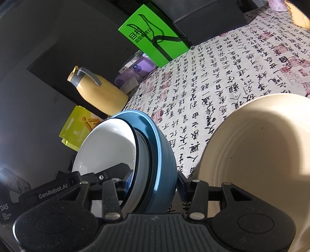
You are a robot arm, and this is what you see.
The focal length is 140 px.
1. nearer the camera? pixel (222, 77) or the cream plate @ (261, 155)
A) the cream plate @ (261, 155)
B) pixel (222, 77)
A)
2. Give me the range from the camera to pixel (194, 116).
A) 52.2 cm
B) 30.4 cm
B)
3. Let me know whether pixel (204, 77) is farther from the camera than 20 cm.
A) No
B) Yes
B)
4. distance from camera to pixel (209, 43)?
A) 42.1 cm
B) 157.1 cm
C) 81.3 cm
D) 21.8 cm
A)
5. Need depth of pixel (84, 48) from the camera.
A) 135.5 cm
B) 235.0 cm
B)
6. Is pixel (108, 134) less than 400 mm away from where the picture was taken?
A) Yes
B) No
A)
